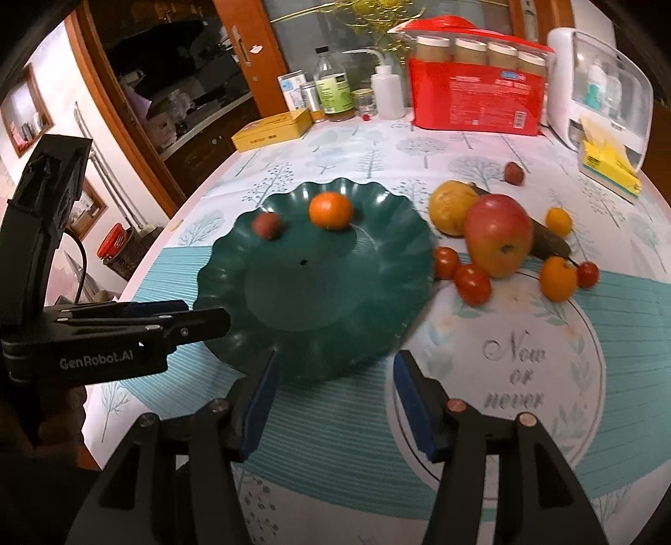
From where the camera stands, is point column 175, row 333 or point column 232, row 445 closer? point column 232, row 445
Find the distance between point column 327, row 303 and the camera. 8.8 inches
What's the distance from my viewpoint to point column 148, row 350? 3.2 inches
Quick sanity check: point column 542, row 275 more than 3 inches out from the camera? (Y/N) Y
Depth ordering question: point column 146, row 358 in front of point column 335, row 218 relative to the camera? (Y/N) Y
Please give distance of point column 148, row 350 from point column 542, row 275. 10.8 inches
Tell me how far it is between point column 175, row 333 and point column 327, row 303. 5.3 inches
